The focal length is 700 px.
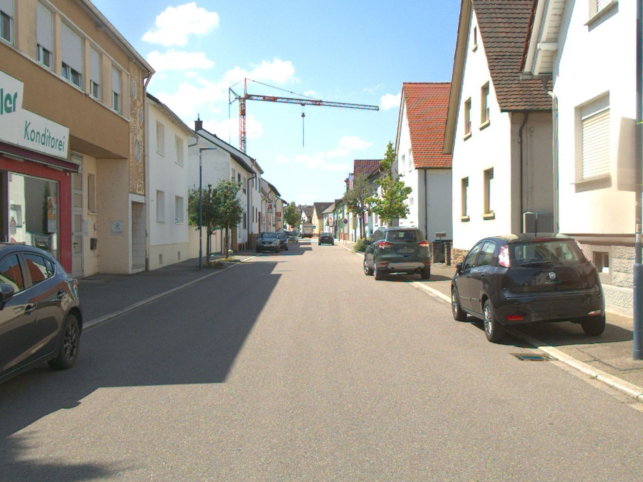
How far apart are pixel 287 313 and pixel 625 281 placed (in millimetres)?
6084

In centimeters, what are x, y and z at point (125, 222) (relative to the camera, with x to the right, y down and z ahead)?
(-700, -63, 2477)

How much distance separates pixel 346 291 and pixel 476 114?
9.08 m

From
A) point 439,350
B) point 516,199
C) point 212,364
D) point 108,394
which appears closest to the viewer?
point 108,394

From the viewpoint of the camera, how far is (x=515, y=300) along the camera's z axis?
9.74 meters

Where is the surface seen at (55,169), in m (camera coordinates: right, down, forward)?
(-6.61, -1.68, 17.23)

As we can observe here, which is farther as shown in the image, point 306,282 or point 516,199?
point 306,282

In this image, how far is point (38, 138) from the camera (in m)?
15.7

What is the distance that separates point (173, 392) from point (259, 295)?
10.3 m

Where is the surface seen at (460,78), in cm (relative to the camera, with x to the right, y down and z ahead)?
(523, -583, 2613)

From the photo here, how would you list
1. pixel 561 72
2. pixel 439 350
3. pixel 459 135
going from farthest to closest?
pixel 459 135 → pixel 561 72 → pixel 439 350

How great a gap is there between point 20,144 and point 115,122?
8.41 metres

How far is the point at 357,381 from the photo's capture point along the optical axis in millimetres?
7353

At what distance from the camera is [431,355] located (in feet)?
29.0

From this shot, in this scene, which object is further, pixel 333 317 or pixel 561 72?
pixel 561 72

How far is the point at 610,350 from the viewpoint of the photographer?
9.00 meters

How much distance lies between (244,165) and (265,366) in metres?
45.6

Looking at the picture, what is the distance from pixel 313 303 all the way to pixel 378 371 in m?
7.19

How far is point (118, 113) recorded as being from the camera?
23690 millimetres

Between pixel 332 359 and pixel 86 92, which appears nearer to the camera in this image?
pixel 332 359

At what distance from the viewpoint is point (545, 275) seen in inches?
386

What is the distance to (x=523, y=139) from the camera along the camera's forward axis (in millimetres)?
19353

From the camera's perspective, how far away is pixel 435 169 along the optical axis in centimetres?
3748
